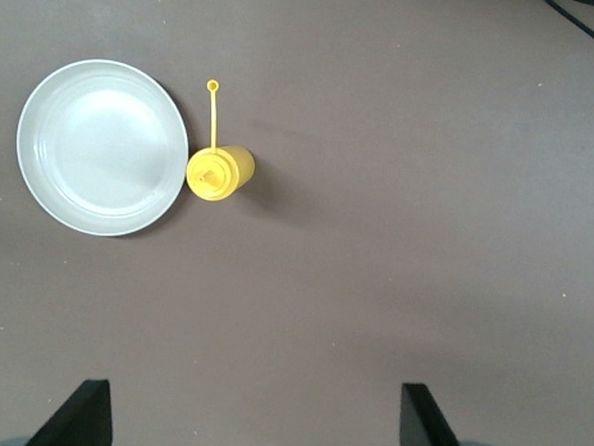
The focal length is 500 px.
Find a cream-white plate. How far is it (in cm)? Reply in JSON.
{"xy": [100, 135], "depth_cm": 57.6}
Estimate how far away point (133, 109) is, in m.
0.569
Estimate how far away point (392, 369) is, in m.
0.609
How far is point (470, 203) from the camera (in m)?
0.577
